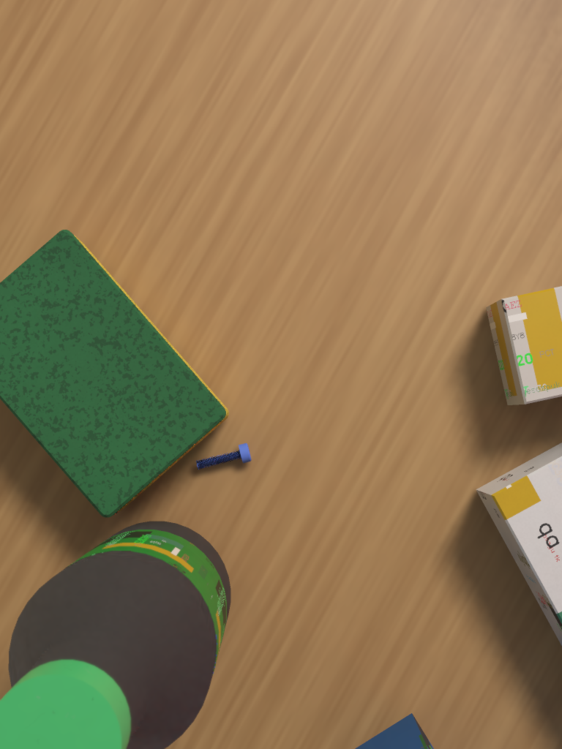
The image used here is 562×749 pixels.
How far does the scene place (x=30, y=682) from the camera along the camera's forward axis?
276 mm

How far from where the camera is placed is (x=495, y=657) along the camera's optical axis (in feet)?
1.66

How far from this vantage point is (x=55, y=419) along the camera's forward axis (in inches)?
18.75

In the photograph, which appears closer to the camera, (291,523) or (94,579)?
(94,579)

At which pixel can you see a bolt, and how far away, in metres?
(226,457), 0.503 metres

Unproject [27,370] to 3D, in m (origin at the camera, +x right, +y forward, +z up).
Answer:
(-0.096, 0.477, 0.002)

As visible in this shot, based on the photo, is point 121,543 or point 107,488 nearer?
point 121,543

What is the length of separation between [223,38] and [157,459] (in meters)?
0.18

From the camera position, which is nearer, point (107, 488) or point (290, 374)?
point (107, 488)

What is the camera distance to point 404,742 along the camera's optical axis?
0.47 meters

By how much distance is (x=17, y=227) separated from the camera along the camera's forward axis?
1.679 feet

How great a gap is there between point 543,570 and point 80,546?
0.600 feet

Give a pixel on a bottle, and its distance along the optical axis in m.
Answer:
(118,644), 0.323 m

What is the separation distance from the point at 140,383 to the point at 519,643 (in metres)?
0.18

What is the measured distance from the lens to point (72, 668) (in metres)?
0.28

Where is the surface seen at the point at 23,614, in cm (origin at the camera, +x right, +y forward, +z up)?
(-7.5, 36.6, -7.0)

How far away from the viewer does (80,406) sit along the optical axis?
47.7 cm

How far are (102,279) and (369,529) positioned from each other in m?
0.15

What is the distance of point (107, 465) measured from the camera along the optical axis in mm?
476
